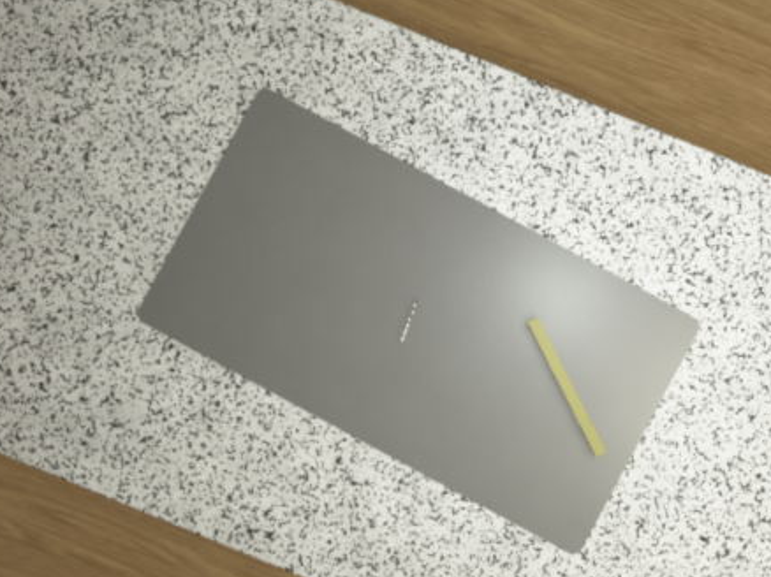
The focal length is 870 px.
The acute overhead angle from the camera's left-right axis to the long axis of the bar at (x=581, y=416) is 63°.
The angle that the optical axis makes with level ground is 87°.
